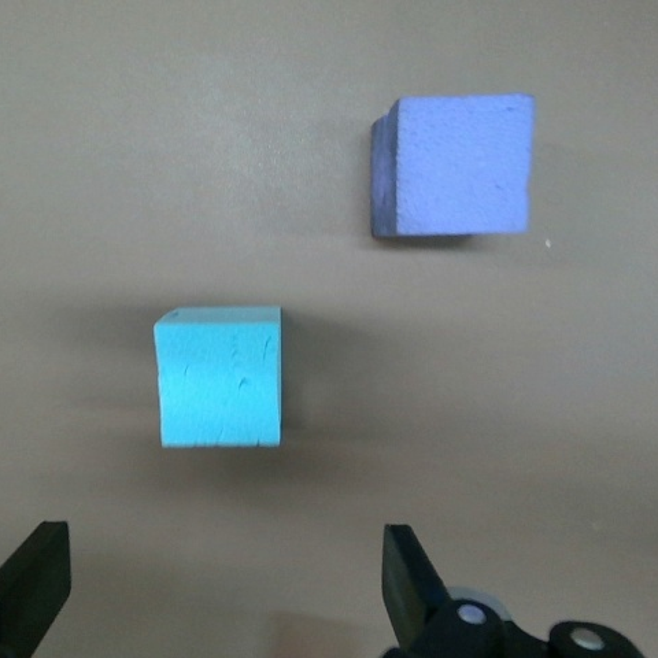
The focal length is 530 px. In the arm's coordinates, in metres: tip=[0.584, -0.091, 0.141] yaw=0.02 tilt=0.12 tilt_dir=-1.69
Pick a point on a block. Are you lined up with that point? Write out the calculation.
Block: pixel (218, 376)
Going straight down, the gripper lands at: (243, 425)
Error right in the picture: about -0.011 m
Error up in the picture: about 0.024 m
Picture right, in the arm's axes = (cos(yaw), sin(yaw)) = (cos(0.02), sin(0.02)) = (1.000, 0.020)
Picture up, in the arm's axes = (-sin(yaw), cos(yaw)) = (-0.020, 1.000)
Move = error right * picture right + error up * picture up = -0.011 * (1.000, 0.020) + 0.024 * (-0.020, 1.000) = (-0.011, 0.024) m
New position = tip + move = (0.584, -0.091) + (-0.011, 0.024) = (0.573, -0.067) m
Length of the move = sqrt((-0.011)^2 + 0.024^2) = 0.026 m
Lined up (within 0.02 m)? 0.026 >= 0.02, so no
